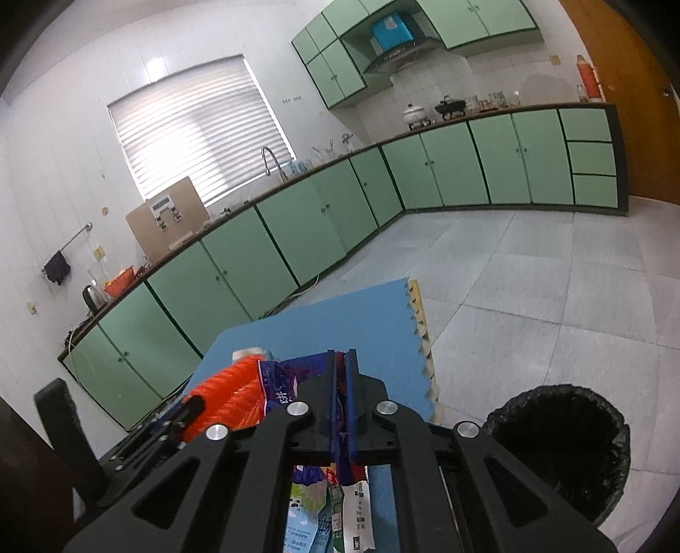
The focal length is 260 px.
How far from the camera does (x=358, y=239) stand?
2174mm

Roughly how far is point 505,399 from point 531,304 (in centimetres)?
47.6

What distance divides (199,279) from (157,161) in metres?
1.154

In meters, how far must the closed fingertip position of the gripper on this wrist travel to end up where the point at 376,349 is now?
0.272

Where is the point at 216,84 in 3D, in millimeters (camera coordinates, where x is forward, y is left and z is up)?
(1659, 1161, 1913)

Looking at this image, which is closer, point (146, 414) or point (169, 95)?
point (146, 414)

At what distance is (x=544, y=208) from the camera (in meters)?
1.414

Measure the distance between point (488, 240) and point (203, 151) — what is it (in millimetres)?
2302

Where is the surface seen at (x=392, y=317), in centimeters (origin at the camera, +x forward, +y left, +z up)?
(43.7, -8.8, -4.7)

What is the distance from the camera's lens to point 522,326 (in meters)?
0.846

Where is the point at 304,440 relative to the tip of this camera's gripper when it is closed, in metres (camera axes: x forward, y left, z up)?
(-0.063, 0.012, -0.007)

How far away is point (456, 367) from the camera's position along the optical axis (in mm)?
859

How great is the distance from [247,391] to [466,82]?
8.726 ft

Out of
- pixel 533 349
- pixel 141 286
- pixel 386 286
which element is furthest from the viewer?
pixel 141 286

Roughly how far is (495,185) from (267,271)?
182.3cm

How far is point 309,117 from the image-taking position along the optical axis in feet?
7.505

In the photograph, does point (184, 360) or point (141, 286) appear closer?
point (141, 286)

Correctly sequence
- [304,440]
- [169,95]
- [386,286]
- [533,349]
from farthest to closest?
[169,95]
[533,349]
[386,286]
[304,440]

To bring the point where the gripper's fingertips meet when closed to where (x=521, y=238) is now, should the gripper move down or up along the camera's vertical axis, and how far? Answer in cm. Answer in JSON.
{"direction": "up", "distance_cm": 34.7}

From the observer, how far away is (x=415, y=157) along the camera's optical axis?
6.593ft

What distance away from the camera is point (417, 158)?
2.002m

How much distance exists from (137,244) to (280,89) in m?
2.004

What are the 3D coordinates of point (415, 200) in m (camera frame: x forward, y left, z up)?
(2.313, -0.711, 0.846)

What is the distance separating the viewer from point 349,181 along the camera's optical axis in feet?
6.676

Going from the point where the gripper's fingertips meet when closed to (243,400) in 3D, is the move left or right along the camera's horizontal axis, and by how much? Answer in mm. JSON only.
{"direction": "left", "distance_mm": 94}

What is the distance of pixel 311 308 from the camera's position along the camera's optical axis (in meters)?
0.598

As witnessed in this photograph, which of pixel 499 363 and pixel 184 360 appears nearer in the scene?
pixel 499 363
